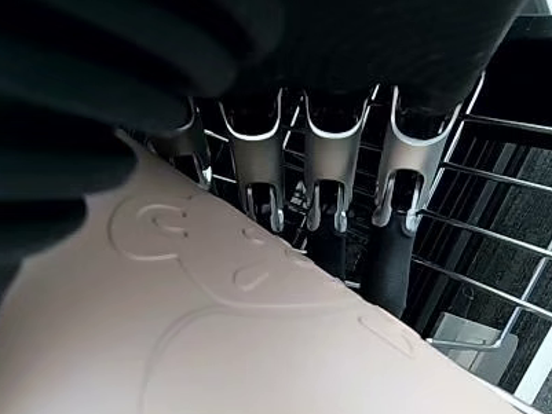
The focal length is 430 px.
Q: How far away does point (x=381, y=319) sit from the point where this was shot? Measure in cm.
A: ~9.1 centimeters
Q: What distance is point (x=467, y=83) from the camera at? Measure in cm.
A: ~8.1 centimeters
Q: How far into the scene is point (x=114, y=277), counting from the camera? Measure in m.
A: ~0.077 meters
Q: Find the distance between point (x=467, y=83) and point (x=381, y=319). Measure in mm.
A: ~49 millimeters
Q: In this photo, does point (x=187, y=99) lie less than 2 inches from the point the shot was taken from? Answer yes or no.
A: No
